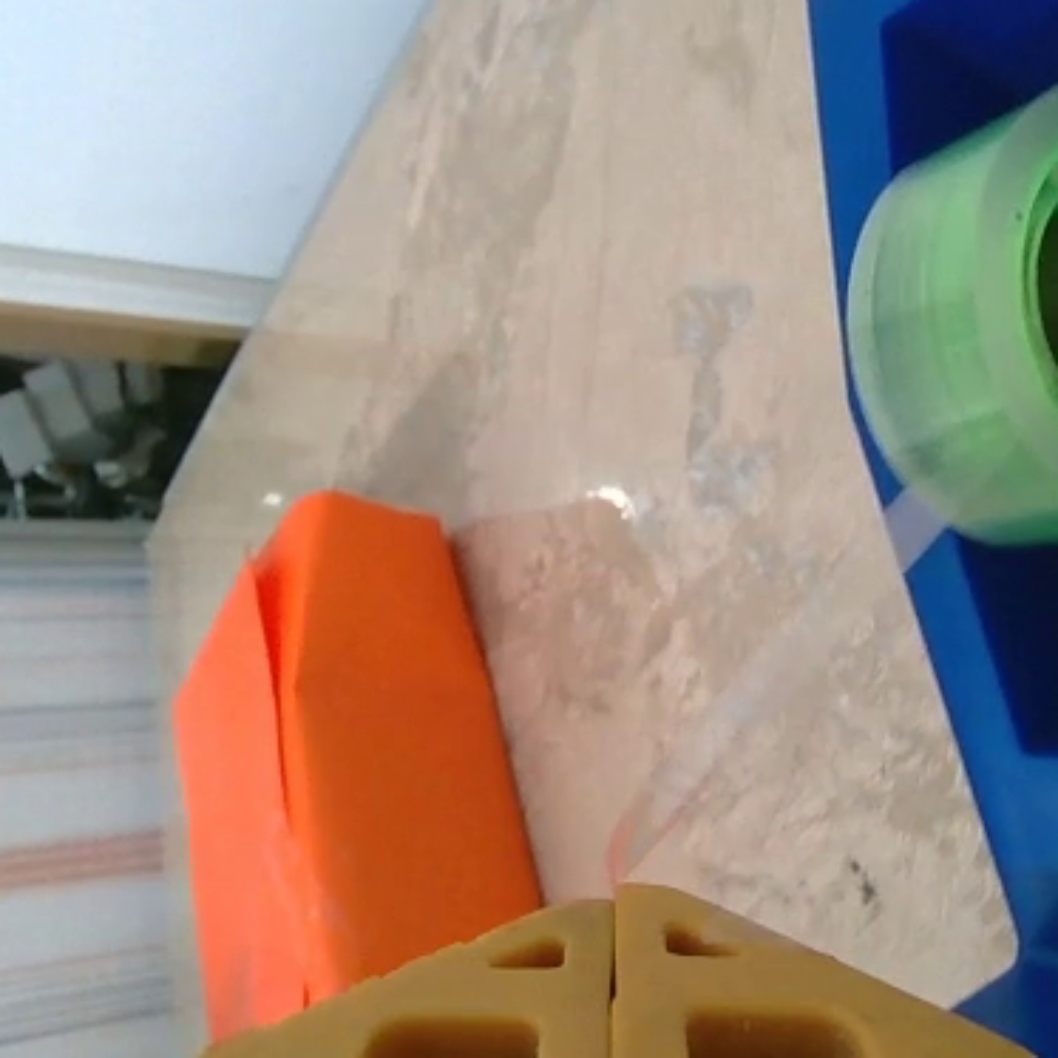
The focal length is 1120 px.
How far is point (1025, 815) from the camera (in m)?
0.133
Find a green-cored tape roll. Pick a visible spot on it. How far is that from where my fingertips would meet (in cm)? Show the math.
Where the fingertips would meet: pixel (622, 943), depth ~ 9.4 cm
Green-cored tape roll: pixel (1002, 350), depth ~ 10.3 cm
Ahead = object depth - fingertip depth = 10.3 - 9.4 = 0.9 cm
Right of the fingertips ~ 3.5 cm
Down from the fingertips ~ -5.1 cm
Distance = sqrt(ahead**2 + right**2 + down**2) = sqrt(0.9**2 + 3.5**2 + (-5.1)**2) = 6.3 cm
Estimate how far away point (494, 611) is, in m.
0.368
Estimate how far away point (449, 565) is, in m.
0.377
